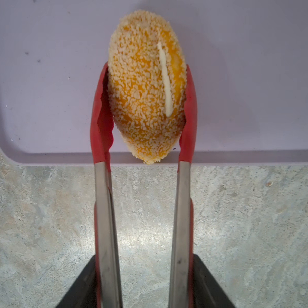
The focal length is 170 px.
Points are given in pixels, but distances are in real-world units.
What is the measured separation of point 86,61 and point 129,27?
0.246 feet

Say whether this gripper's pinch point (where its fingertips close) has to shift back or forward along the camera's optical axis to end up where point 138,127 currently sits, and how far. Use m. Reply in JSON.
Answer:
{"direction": "forward", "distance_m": 0.031}

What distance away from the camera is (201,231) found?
18.6 centimetres

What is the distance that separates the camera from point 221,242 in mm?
185

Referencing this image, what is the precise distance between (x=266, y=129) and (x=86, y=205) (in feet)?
0.654

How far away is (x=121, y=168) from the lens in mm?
186

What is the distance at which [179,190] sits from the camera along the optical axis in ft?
0.279

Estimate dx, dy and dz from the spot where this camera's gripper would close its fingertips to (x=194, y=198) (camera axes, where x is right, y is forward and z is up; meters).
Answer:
(0.049, 0.092, 0.012)

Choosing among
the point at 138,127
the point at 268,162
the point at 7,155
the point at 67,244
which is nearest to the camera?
the point at 138,127

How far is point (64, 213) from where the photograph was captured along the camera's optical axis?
0.198m

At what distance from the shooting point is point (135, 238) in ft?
0.634

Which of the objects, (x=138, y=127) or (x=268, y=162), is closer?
(x=138, y=127)

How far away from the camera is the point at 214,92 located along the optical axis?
0.548ft

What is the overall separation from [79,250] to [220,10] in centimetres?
27.3

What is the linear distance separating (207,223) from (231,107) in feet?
0.369

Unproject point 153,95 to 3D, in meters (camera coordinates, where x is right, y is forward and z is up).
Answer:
(-0.001, 0.115, 0.035)

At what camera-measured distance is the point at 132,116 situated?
0.391ft

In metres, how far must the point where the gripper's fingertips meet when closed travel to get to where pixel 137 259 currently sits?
0.123

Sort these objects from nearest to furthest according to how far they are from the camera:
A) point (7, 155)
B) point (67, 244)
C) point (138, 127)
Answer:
point (138, 127) < point (7, 155) < point (67, 244)

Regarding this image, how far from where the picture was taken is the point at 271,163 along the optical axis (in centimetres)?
15.8

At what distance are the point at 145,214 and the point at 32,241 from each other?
0.153m

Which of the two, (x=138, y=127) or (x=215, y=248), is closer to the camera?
(x=138, y=127)

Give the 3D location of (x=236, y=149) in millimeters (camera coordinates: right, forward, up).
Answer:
(78, 171, 3)

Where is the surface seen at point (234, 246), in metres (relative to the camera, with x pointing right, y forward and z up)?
(0.086, 0.185, -0.093)

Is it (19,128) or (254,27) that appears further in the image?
(19,128)

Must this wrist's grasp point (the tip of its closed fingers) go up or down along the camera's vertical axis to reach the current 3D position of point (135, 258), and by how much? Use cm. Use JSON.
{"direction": "down", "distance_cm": 5.9}

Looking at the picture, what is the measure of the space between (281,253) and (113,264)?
19.2 centimetres
